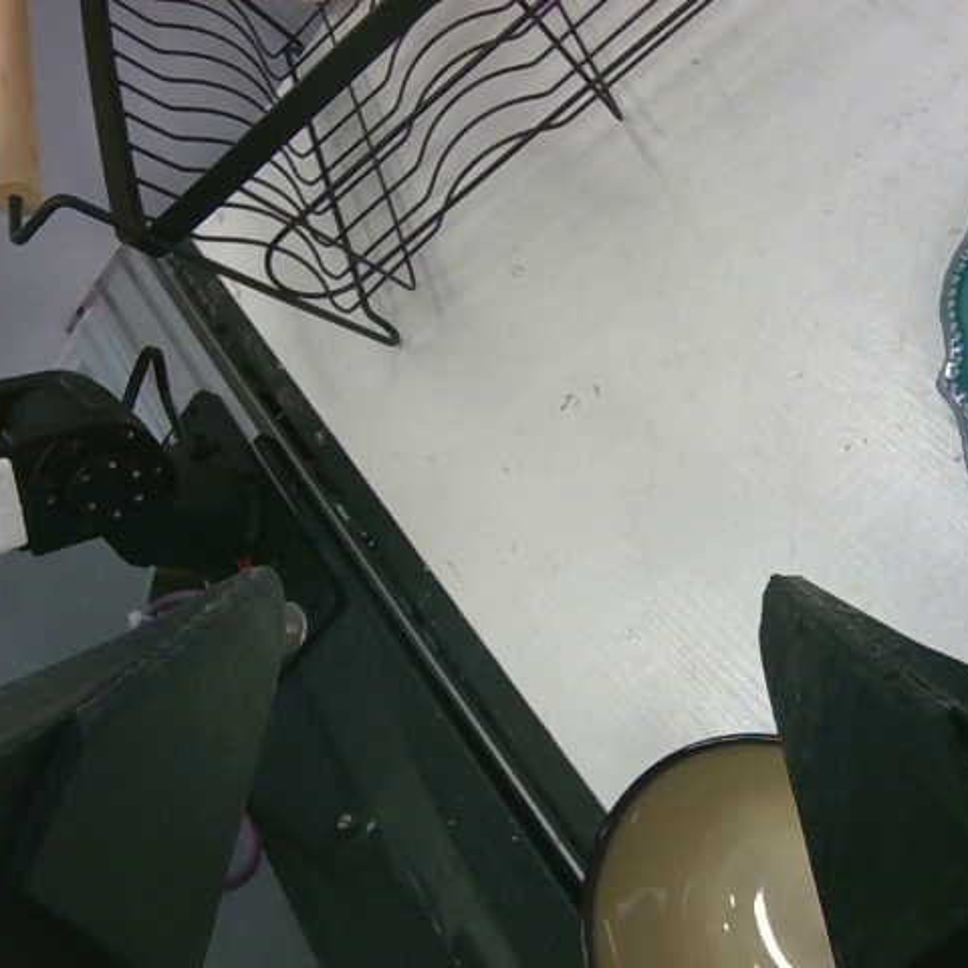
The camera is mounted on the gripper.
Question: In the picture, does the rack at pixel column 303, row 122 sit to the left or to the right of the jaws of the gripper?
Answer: left

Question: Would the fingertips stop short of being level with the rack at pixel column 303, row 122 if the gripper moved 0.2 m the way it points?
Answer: Yes

